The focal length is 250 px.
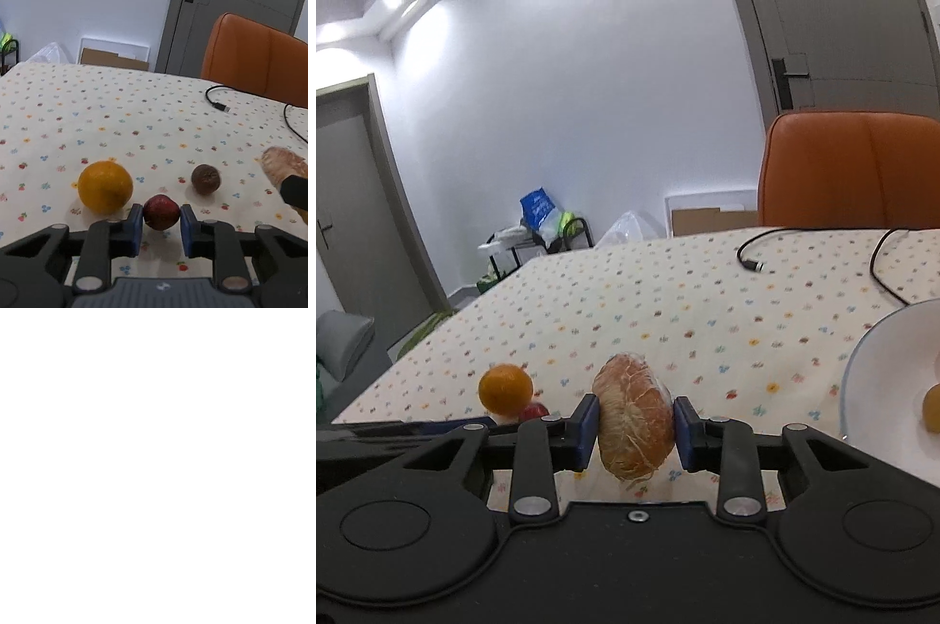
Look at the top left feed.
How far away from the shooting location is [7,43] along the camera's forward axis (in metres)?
1.32

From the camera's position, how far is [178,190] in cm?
21.4

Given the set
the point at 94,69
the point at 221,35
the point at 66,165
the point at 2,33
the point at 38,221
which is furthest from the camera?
the point at 2,33

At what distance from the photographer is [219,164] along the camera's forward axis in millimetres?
255

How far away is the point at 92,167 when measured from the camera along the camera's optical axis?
6.67 inches

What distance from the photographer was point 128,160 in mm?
234

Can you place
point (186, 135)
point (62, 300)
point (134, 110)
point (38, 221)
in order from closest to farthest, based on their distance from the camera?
point (62, 300)
point (38, 221)
point (186, 135)
point (134, 110)

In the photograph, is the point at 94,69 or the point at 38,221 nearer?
the point at 38,221

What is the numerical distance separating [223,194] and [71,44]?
1624 millimetres

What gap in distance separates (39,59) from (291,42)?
4.444 ft

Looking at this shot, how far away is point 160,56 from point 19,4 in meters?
1.07

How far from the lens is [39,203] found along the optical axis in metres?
0.17

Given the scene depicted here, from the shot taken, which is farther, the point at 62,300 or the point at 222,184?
the point at 222,184

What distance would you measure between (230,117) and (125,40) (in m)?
1.37

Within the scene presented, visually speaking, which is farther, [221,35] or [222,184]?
[221,35]

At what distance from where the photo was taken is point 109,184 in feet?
0.53

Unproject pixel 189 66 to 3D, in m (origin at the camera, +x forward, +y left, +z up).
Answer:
(1.597, -0.236, 0.588)

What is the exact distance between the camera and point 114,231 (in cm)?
10.3

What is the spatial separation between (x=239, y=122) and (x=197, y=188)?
0.18 metres

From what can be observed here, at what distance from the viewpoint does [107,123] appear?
0.28m

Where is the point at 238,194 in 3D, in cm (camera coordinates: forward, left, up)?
(22.1, -7.8, -3.8)

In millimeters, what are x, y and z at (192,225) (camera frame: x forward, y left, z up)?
(110, -17, -33)

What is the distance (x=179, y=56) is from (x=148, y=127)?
1423 millimetres
